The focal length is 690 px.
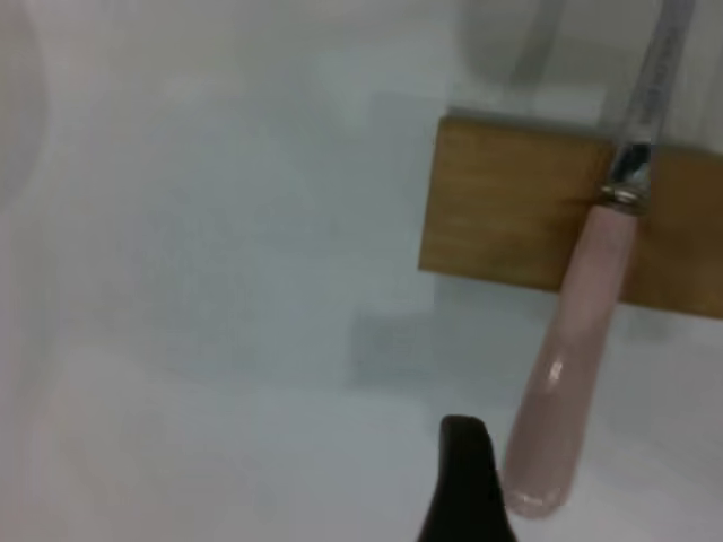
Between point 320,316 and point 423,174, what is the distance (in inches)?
1.83

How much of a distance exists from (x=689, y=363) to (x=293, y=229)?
4.10 inches

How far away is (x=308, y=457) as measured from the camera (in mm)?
195

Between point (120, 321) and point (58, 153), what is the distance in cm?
4.8

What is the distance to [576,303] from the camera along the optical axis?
0.457 ft

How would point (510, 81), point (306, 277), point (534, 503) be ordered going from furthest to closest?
1. point (306, 277)
2. point (510, 81)
3. point (534, 503)

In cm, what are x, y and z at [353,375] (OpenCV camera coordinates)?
(-0.1, 2.7, 18.6)

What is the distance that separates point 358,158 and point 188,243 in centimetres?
5.1

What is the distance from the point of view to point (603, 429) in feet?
0.59

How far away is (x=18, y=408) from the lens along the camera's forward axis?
20.5cm

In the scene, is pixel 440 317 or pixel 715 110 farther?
pixel 440 317

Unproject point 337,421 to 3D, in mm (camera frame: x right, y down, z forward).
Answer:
(-5, 40, 190)

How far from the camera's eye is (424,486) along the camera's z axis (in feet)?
0.63

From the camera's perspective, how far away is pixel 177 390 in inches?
7.69

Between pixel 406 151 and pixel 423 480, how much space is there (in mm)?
90

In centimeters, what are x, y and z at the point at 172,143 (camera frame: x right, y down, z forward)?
(-4.7, -3.4, 17.6)

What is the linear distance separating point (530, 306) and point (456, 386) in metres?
0.03

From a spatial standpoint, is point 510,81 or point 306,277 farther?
point 306,277

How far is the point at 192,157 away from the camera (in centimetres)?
17.7

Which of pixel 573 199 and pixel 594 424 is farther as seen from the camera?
pixel 594 424

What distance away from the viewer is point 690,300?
0.15m

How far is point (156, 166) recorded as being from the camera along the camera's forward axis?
0.586 ft

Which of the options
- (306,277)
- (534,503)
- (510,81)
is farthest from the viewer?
(306,277)
